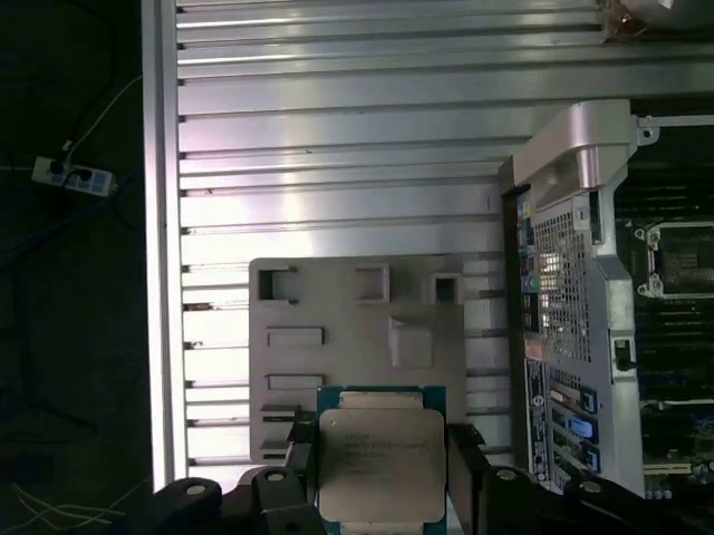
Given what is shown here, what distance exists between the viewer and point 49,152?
1.300 meters

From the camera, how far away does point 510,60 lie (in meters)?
0.463

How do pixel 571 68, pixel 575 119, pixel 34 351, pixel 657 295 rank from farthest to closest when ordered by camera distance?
pixel 34 351
pixel 571 68
pixel 657 295
pixel 575 119

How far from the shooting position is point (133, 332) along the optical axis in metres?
1.269

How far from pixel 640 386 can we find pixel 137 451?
4.271ft

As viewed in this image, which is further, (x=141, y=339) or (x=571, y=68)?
(x=141, y=339)

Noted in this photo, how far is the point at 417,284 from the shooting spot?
17.66 inches

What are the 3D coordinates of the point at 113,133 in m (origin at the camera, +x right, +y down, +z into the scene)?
(-0.725, -0.416, 1.301)

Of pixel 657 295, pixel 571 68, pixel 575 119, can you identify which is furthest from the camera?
pixel 571 68

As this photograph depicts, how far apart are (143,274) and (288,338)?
1007 millimetres

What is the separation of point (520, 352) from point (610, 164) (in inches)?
8.16

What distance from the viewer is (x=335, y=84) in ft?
1.521

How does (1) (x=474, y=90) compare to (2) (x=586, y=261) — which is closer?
(2) (x=586, y=261)

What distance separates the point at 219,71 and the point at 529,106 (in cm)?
33.0

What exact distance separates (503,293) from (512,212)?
0.083 meters

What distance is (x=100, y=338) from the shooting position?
4.159ft

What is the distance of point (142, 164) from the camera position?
1295 millimetres

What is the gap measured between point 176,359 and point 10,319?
1151 millimetres

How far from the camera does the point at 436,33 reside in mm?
465

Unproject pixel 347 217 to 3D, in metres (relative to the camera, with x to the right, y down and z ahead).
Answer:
(-0.010, -0.057, 0.457)

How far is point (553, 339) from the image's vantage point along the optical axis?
1.206 ft

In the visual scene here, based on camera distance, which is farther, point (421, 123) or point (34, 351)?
point (34, 351)

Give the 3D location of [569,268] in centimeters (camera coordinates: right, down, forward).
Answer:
(16.2, -0.4, 33.5)
